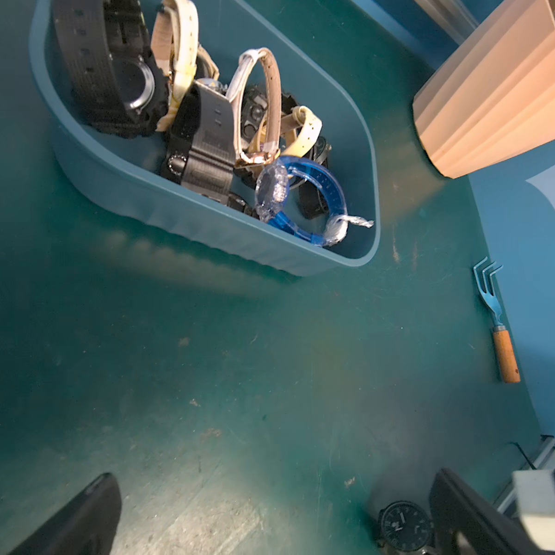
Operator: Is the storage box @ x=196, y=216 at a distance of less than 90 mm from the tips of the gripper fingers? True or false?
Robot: false
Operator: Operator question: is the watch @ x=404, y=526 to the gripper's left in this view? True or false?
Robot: false
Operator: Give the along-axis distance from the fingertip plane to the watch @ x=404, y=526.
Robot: 8.9 cm
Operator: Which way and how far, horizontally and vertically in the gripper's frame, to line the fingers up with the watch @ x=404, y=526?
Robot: 10.9 cm to the right, 19.5 cm down
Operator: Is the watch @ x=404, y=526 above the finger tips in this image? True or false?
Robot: false
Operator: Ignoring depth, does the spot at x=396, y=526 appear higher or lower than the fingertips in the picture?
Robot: lower
